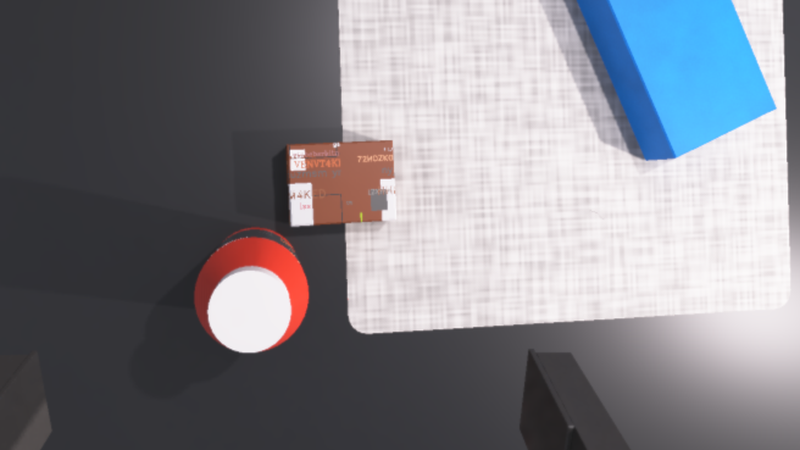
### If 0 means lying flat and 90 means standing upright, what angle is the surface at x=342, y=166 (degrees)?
~0°

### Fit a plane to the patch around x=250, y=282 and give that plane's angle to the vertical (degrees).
~90°

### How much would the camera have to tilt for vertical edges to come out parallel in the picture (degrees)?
~77°

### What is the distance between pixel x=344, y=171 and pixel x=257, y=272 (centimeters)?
~10 cm

